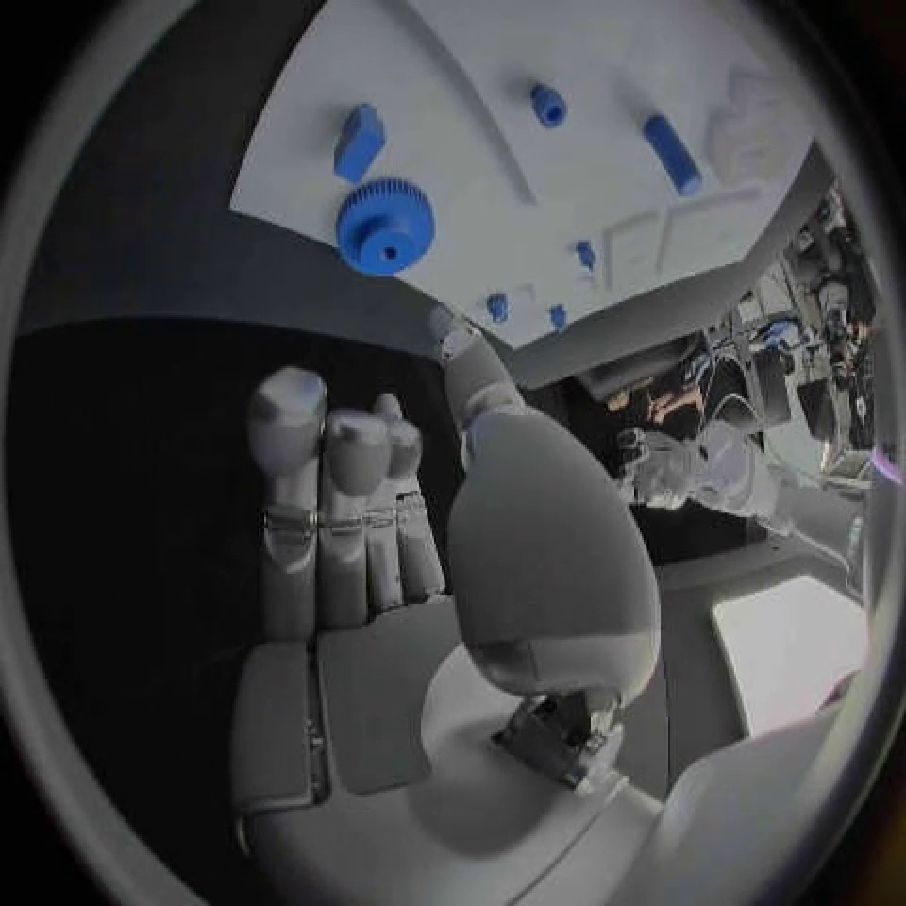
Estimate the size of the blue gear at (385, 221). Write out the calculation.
Physical size ≈ 4.9 cm
Endpoints: (385, 180), (385, 274)
Size in pixels = 274 - 180 = 94 px
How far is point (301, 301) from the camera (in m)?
0.18
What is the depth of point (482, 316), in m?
0.28
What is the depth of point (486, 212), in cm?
14.2
